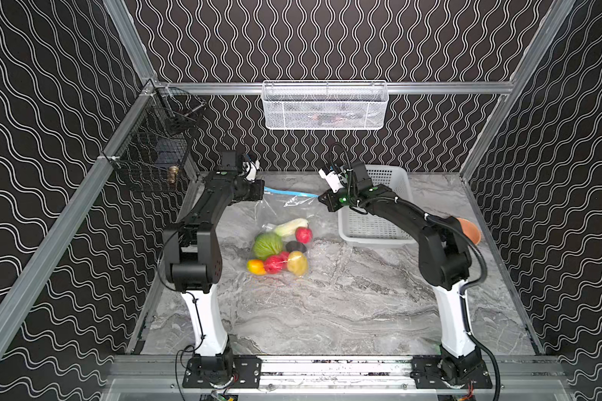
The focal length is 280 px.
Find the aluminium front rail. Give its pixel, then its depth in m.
(530, 374), 0.772 m
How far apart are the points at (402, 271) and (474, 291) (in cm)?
22.7
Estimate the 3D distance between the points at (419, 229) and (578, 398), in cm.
64.1
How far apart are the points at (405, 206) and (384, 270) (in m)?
0.358
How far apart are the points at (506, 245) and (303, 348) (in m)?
0.780
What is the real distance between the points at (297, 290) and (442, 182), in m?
0.762
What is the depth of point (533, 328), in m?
0.881
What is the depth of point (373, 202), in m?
0.731
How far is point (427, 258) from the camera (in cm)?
57.8
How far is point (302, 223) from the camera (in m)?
0.983
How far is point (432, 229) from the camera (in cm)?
59.6
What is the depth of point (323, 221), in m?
1.076
